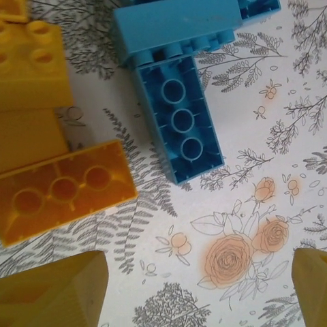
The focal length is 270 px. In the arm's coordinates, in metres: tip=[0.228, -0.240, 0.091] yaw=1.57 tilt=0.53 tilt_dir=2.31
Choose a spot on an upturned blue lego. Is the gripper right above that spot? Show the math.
Upturned blue lego: pixel (179, 126)
Spot straight below the gripper: (149, 207)
Offset right in the image ≈ 0.014 m
Offset up in the image ≈ 0.049 m
Image right, in the arm's axes = (cos(yaw), sin(yaw)) = (cos(1.57), sin(1.57)) = (0.001, 1.000)
Image up, in the arm's axes = (-sin(yaw), cos(yaw)) = (-1.000, 0.001)
Move = offset right × image right + offset up × image up = 0.014 × (0.001, 1.000) + 0.049 × (-1.000, 0.001) = (-0.049, 0.014) m
Goal = tip + move = (0.228, -0.240) + (-0.049, 0.014) = (0.179, -0.226) m
Distance to move = √((-0.049)² + 0.014²) = 0.051 m
Lined up (within 0.02 m)? 0.051 ≥ 0.02, so no
